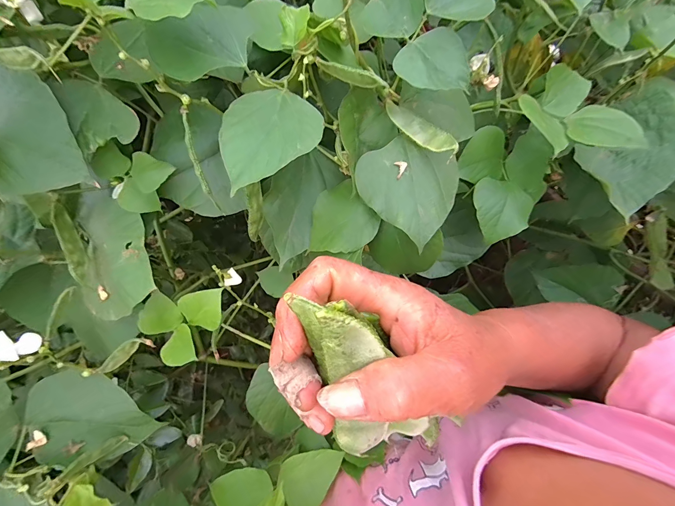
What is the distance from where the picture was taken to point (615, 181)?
12.54 inches

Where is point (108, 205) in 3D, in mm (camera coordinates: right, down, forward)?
(-182, -38, 257)

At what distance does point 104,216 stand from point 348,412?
0.245 meters

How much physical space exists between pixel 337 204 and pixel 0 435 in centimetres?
30.7

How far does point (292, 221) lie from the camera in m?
0.269

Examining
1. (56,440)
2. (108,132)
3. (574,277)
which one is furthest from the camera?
(574,277)

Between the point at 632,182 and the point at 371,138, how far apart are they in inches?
10.31

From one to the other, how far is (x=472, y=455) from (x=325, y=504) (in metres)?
0.157

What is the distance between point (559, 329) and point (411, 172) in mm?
153

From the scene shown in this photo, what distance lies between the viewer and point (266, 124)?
0.193m

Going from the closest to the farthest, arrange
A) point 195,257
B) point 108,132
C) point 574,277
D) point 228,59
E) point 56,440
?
point 228,59 → point 108,132 → point 56,440 → point 574,277 → point 195,257

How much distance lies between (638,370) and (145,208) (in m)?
0.371

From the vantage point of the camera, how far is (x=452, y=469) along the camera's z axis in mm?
237

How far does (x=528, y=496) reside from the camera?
192 mm

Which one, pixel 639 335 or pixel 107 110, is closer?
pixel 107 110

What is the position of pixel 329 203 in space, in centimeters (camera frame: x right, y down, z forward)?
(-0.6, -3.9, 25.8)

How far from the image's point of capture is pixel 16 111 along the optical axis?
0.198m

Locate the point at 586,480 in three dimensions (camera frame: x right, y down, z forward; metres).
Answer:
(0.139, 0.127, 0.182)

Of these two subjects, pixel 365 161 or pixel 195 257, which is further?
pixel 195 257

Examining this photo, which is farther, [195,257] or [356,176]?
[195,257]

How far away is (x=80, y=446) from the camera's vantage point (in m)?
0.255

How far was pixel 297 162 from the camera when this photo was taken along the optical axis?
0.270m

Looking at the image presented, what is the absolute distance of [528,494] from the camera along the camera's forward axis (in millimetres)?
193
